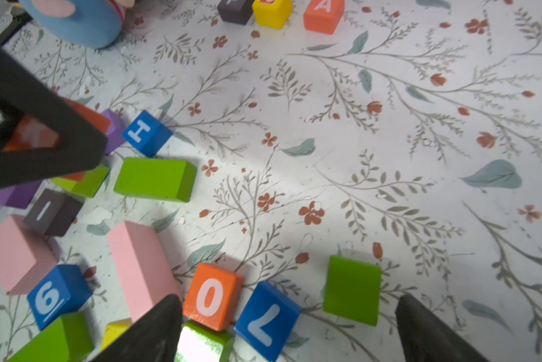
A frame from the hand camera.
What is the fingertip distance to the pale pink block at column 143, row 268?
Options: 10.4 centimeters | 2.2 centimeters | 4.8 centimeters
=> 10.4 centimeters
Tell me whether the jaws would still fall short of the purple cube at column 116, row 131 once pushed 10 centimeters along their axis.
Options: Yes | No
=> Yes
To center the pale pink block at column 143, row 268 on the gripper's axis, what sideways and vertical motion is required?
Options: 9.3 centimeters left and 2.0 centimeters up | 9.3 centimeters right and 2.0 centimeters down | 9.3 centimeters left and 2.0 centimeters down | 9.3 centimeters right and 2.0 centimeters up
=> 9.3 centimeters left and 2.0 centimeters down
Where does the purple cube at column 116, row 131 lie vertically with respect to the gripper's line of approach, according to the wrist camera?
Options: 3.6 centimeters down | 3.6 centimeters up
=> 3.6 centimeters up
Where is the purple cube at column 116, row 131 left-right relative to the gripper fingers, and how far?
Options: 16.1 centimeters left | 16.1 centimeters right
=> 16.1 centimeters left
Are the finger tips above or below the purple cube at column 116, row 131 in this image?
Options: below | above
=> below
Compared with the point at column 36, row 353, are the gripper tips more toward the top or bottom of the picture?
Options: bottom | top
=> top
